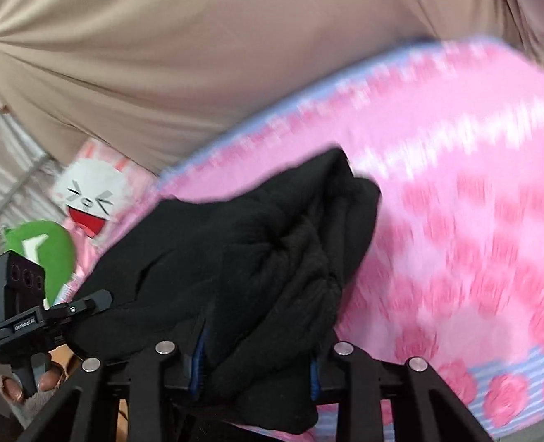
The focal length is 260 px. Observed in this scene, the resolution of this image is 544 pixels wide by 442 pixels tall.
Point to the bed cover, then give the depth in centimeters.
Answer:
(463,233), 15.5 centimeters

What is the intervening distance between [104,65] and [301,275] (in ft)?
2.268

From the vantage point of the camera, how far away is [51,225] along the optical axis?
635mm

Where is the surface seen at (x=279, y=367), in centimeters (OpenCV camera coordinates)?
(0.3, 5.2, 8.0)

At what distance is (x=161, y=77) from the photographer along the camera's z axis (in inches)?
19.73

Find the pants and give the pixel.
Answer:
[256,246]

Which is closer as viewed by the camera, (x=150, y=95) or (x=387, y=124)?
(x=387, y=124)

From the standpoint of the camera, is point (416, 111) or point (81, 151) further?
point (81, 151)

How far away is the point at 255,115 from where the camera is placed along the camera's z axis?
0.629 metres

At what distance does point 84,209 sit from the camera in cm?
72.6

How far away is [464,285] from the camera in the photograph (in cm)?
13.4

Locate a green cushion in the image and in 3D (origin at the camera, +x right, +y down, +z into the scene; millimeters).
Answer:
(49, 249), at (-722, 83, 587)

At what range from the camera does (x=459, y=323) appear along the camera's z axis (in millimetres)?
121

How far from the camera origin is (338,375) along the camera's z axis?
0.227ft

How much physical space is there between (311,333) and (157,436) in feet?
0.197

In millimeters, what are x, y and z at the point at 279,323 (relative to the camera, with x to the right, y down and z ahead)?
(3, 35, 83)

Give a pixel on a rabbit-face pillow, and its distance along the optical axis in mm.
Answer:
[90,195], 732 mm

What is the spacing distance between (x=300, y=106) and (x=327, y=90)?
0.069 metres

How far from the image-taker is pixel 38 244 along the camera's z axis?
0.559 m

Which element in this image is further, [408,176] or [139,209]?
[139,209]

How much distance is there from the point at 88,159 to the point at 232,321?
3.012ft
